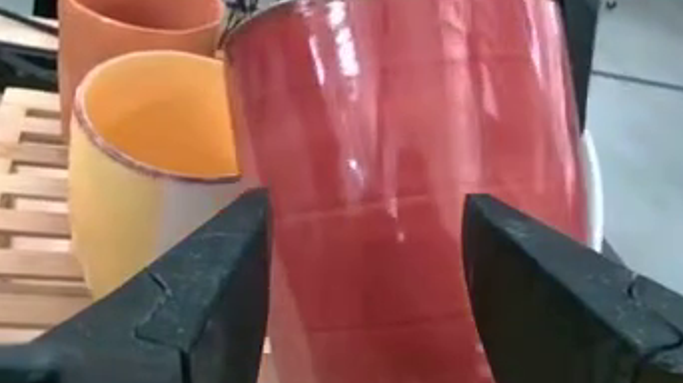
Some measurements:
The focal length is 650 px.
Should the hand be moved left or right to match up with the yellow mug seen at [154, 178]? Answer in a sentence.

Relative to the gripper, the yellow mug seen at [154, 178] is on the left.

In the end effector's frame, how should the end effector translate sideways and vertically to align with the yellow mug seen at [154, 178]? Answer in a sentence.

To line the gripper up with the yellow mug seen at [154, 178] in its own frame, it should move 6.3 cm to the left and 4.4 cm down.

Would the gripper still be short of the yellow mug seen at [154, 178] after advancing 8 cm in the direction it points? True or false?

True.

